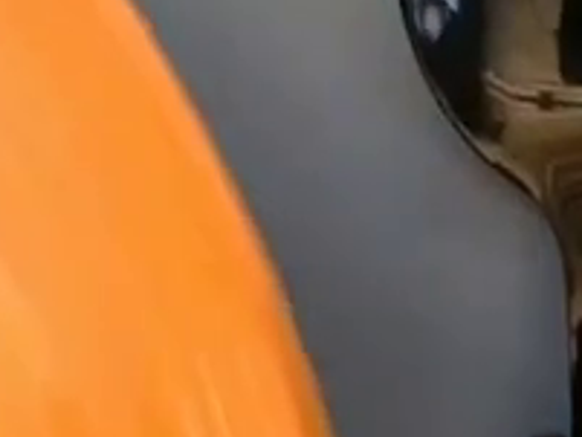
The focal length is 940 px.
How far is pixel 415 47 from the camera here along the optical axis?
0.103 m

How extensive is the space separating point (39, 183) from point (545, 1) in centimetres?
6.1

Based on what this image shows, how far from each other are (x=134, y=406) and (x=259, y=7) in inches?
1.98

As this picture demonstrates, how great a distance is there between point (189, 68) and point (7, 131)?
2.2 centimetres

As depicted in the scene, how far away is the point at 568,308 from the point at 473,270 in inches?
0.57

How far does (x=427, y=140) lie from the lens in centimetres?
11.4

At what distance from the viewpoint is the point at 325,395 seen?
11.7cm

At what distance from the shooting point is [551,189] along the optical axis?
0.326 ft

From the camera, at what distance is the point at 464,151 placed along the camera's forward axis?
112 mm

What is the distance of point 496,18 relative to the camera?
0.328 feet

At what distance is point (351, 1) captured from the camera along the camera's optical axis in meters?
0.117

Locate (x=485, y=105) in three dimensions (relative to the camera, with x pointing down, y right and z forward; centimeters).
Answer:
(-1.2, 2.1, 10.1)

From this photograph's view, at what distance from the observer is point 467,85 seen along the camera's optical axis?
10.1cm

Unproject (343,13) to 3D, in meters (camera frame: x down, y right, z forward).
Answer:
(-0.025, 0.007, 0.117)

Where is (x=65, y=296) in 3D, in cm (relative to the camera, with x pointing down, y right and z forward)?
(1.0, -2.6, 11.8)

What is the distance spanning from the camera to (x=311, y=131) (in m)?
0.118
